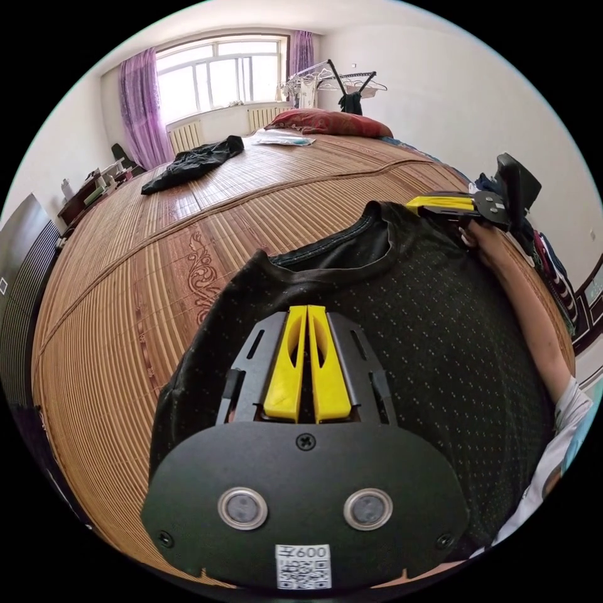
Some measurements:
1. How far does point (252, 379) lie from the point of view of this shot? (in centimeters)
7.3 centimeters
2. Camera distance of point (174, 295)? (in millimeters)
231 millimeters
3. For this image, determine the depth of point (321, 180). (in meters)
0.421 meters
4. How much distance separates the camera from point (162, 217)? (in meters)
0.340 meters
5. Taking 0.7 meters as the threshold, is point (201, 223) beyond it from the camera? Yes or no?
no
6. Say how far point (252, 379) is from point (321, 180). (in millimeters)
525 millimeters
